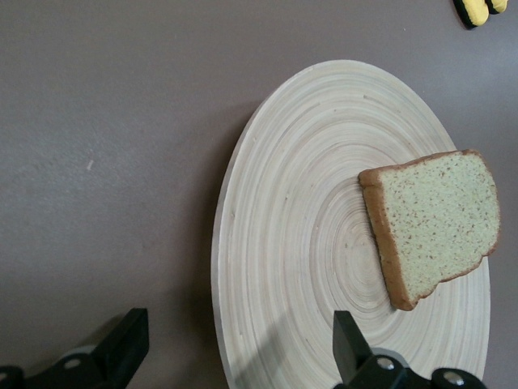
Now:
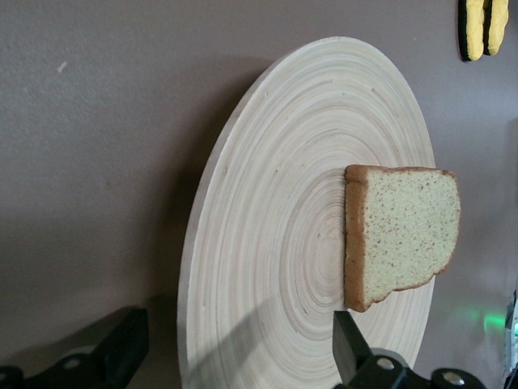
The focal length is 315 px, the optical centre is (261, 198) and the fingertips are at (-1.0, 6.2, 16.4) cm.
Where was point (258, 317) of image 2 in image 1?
[300, 335]
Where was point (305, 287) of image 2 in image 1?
[344, 297]
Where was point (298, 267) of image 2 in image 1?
[331, 279]
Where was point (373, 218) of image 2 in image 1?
[397, 216]
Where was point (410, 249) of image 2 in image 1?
[447, 237]
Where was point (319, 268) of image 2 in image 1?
[354, 276]
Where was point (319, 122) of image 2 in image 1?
[318, 143]
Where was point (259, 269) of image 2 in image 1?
[291, 290]
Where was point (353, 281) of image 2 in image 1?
[393, 281]
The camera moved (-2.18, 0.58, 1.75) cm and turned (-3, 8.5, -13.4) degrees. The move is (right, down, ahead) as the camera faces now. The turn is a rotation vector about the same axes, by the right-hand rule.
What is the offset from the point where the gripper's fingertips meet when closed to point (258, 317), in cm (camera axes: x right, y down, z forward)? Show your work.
Same point in image 1: (300, 335)
Lens distortion: small
With the camera's turn undone = (300, 335) rotated by (3, -8.5, 13.4) degrees = (223, 316)
Parallax in x = 223 - 258 = -35 px
Pixels from centre = 223 - 261 = -38 px
Depth = (focal length * move right - pixels from centre * move ahead) / parallax = (315 * (-2.18) - (-38) * 1.75) / (-35) = (-686.7 - (-66.5)) / (-35) = -620.2 / (-35) = 17.7 cm
Right of the camera = (x - centre x) * depth / focal length = (258 - 261) * 17.7 / 315 = -0.2 cm
Down from the camera = (y - centre y) * depth / focal length = (317 - 198) * 17.7 / 315 = 6.7 cm
Offset = (right, down, depth) - fingertips = (-0.2, 6.7, 17.7) - (-1.0, 6.2, 16.4) = (0.8, 0.5, 1.3) cm
Between the fingers? maybe
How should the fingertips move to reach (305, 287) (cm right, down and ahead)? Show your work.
Same point in image 1: (344, 297)
Lens distortion: small
With the camera's turn undone = (344, 297) rotated by (3, -8.5, 13.4) degrees = (273, 288)
Parallax in x = 273 - 305 = -32 px
Pixels from centre = 273 - 261 = 12 px
Depth = (focal length * move right - pixels from centre * move ahead) / parallax = (315 * (-2.18) - 12 * 1.75) / (-32) = (-686.7 - 21) / (-32) = -707.7 / (-32) = 22.1 cm
Right of the camera = (x - centre x) * depth / focal length = (305 - 261) * 22.1 / 315 = 3.1 cm
Down from the camera = (y - centre y) * depth / focal length = (287 - 198) * 22.1 / 315 = 6.2 cm
Offset = (right, down, depth) - fingertips = (3.1, 6.2, 22.1) - (-1.0, 6.2, 16.4) = (4.1, 0.0, 5.7) cm
Between the fingers? no
